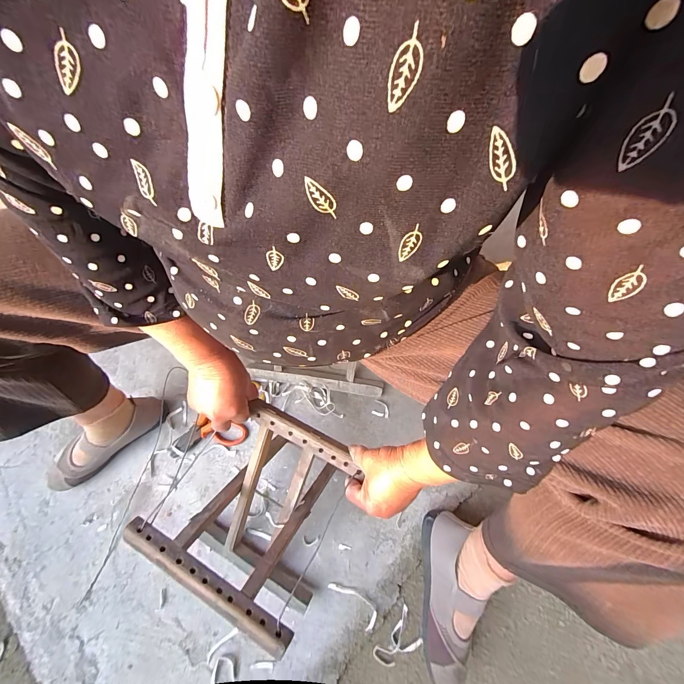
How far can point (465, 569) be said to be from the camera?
1.540 ft

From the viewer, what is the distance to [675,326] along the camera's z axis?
143mm

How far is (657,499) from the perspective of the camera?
0.226m

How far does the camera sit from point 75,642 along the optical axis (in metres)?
0.508

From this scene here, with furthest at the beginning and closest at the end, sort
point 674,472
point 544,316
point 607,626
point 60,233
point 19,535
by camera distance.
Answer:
point 19,535, point 607,626, point 60,233, point 674,472, point 544,316

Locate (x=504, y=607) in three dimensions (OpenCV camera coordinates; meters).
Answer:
(0.270, 0.441, 0.531)

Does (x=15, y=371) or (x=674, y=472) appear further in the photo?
(x=15, y=371)

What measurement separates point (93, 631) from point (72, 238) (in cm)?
63.6

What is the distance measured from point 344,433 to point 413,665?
37.1 cm

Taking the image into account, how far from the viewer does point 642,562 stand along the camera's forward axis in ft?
0.865

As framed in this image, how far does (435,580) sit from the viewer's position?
1.625ft

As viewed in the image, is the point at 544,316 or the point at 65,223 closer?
the point at 544,316

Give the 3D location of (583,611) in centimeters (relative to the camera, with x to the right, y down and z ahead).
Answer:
(27.5, 30.7, 36.4)

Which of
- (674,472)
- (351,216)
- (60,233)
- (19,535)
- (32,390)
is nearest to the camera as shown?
(351,216)

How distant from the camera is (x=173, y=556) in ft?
1.290

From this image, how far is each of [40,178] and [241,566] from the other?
23.08 inches

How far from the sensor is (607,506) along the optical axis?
0.244m

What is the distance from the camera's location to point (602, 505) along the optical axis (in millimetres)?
248

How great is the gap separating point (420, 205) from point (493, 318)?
196mm

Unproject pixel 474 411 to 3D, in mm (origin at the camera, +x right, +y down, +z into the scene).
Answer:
(112, 59, 269)

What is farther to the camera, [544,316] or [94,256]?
[94,256]

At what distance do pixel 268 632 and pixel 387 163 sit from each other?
466 millimetres

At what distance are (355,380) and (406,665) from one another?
1.530ft
